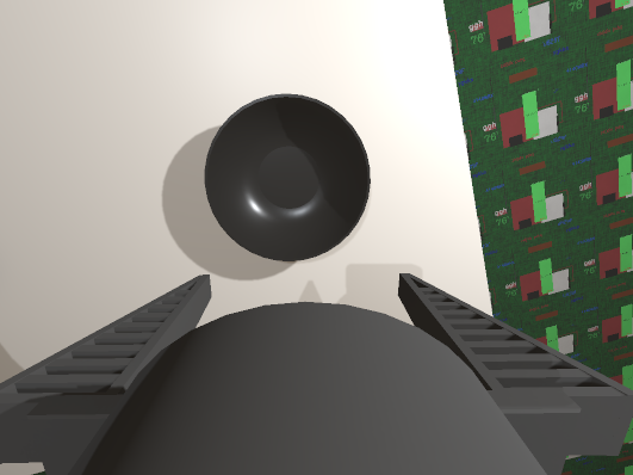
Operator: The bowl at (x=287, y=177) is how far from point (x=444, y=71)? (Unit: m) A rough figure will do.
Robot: 0.22 m.
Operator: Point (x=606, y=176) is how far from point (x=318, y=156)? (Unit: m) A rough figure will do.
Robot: 1.13 m.
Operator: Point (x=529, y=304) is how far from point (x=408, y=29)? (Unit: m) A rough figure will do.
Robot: 1.15 m.
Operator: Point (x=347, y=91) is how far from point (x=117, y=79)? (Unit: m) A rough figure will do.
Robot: 0.26 m.
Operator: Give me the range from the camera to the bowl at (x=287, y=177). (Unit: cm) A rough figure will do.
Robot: 41 cm.
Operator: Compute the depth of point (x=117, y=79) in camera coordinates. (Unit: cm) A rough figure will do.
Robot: 37 cm.
